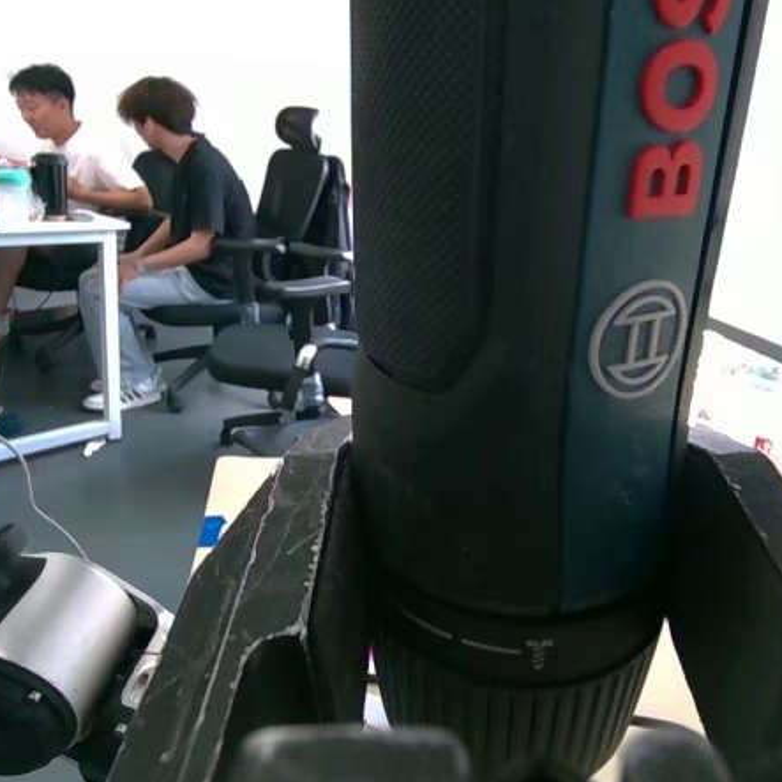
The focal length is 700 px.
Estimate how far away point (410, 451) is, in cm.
6.8
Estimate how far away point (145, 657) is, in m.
0.292
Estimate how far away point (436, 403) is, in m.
0.065
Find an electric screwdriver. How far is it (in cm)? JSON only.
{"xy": [551, 90], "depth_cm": 5.4}
